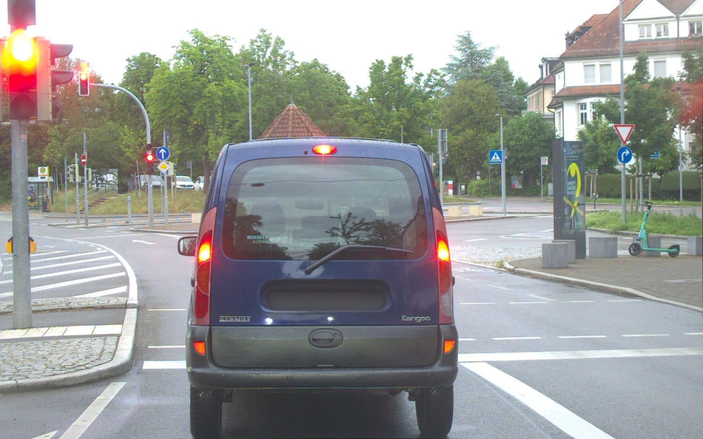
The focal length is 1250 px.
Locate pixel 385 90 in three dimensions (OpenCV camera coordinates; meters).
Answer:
(2.24, -7.69, 78.08)

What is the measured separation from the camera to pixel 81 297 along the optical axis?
18816mm

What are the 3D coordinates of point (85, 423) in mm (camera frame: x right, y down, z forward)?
(-1758, 1383, 8378)

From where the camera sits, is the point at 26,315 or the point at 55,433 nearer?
the point at 55,433

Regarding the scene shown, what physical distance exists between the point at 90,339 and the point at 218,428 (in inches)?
248

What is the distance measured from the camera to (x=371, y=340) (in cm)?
708

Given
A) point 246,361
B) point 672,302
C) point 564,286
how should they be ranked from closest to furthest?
1. point 246,361
2. point 672,302
3. point 564,286

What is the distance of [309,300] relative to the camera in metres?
7.14

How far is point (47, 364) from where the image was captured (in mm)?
10480

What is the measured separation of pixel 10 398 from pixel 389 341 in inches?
145

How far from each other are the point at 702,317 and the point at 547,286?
17.1 ft

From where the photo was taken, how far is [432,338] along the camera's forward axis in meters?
7.20

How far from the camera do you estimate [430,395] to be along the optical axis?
757cm

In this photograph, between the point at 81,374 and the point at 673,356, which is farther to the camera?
the point at 673,356

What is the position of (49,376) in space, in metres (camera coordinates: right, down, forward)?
(-2.36, 1.26, 9.88)

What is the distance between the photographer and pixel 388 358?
7.04 meters

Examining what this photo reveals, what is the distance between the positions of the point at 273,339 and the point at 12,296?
44.9 ft

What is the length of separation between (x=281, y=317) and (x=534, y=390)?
3.31m

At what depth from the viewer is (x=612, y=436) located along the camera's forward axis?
790cm

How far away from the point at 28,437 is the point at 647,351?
6469mm

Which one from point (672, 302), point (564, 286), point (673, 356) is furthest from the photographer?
point (564, 286)

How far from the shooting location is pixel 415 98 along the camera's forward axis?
261 feet

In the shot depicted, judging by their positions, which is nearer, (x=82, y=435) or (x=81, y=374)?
(x=82, y=435)
